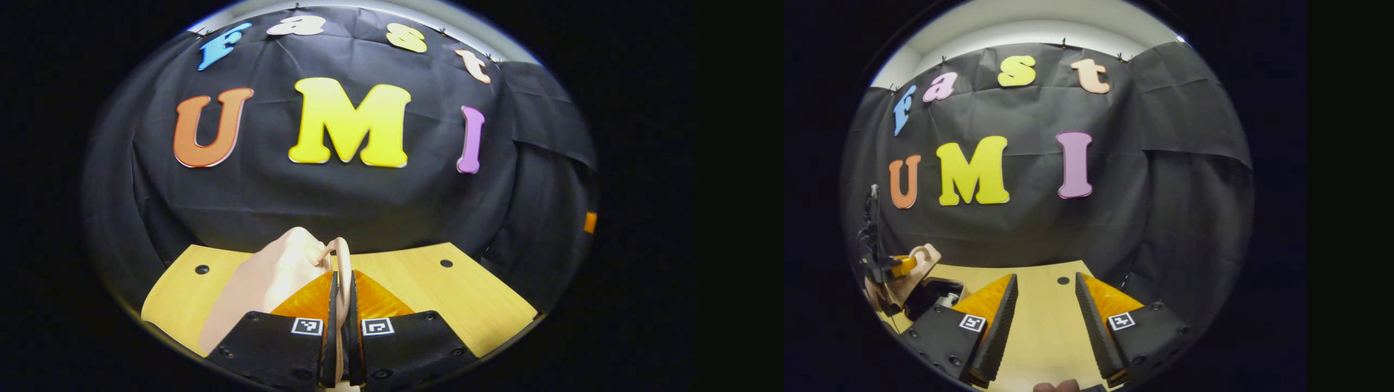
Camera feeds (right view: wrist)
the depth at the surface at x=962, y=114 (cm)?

65.1

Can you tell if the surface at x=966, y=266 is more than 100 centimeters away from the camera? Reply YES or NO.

NO

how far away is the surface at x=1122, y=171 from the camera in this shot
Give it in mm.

815

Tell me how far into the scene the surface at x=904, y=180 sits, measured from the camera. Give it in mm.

681

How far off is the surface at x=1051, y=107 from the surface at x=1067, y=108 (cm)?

7.9

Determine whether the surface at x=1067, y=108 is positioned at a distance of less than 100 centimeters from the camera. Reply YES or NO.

YES

